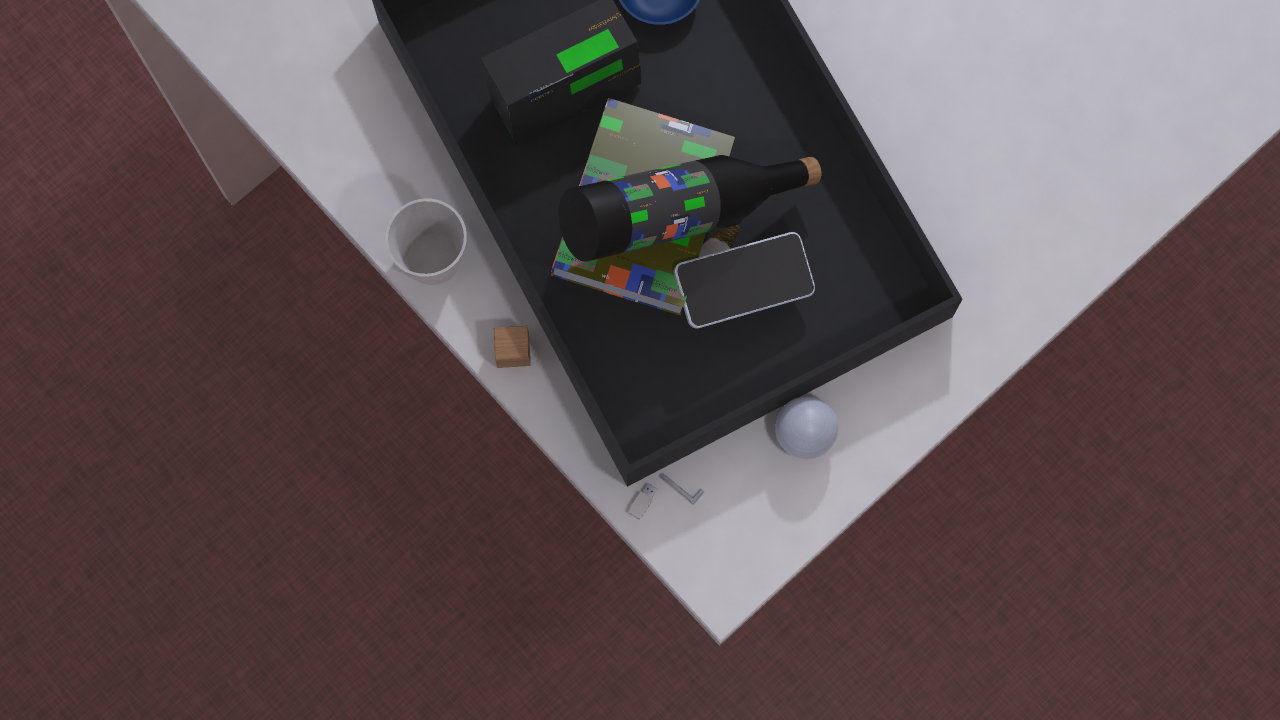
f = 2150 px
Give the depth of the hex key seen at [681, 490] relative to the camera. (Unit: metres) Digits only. 2.29
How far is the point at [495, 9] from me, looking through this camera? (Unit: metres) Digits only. 2.42
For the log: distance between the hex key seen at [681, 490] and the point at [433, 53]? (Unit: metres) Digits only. 0.57
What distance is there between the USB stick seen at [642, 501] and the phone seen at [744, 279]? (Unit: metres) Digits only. 0.26
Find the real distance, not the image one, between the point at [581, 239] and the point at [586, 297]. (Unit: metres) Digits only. 0.17
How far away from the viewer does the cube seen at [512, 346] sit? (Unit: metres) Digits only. 2.30
